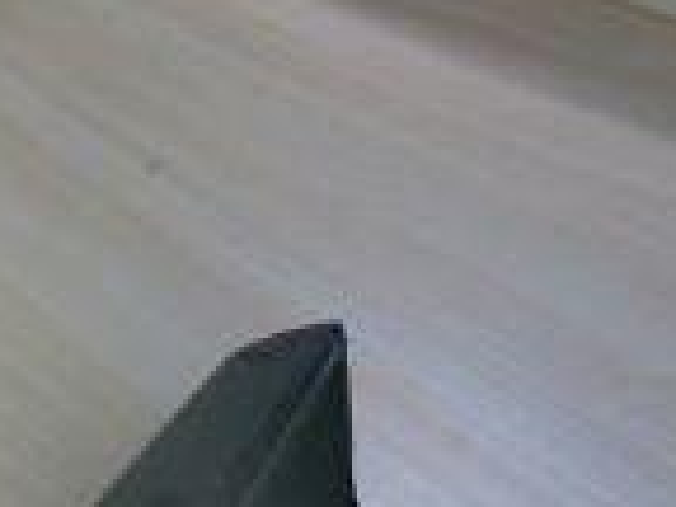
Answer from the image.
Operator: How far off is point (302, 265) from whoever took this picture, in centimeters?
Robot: The depth is 22 cm.
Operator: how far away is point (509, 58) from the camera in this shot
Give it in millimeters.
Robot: Its depth is about 244 mm.
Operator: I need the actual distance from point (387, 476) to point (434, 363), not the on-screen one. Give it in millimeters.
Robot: 24 mm or so.
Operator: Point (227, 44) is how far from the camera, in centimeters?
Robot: The depth is 29 cm.
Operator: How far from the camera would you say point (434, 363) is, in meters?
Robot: I'd estimate 0.19 m.
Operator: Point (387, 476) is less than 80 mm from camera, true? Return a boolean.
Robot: False
